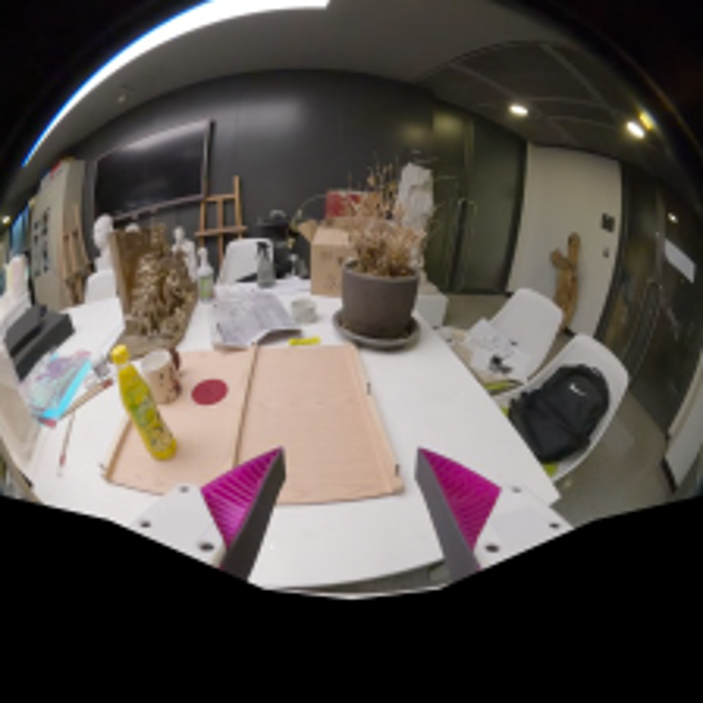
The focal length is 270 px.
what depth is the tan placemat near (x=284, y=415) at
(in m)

0.537 metres

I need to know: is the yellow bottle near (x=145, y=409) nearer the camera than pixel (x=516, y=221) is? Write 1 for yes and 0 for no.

1

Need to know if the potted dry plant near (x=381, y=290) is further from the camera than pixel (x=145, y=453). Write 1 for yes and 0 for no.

1

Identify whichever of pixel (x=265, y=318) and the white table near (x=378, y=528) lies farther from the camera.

pixel (x=265, y=318)

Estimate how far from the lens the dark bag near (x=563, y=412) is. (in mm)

764 millimetres

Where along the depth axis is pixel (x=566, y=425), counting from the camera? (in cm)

72.8 centimetres

